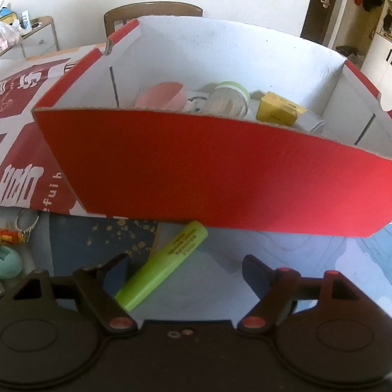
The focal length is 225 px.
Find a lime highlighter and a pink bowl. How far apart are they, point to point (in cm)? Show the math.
Lime highlighter: pixel (162, 265), depth ≈ 15.0 cm
Pink bowl: pixel (162, 94), depth ≈ 22.4 cm
Offset across the image ≈ 16.2 cm
Depth offset = 22.4 - 15.0 = 7.4 cm
Straight-line distance = √(offset across the image² + depth offset²) = √(16.2² + 7.4²) = 17.8 cm
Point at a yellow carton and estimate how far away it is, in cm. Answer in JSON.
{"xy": [277, 111], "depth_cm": 23.1}
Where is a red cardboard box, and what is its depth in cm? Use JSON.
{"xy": [223, 180], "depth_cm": 12.3}
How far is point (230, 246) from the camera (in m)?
0.174
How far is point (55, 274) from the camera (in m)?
0.152
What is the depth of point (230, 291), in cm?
15.5
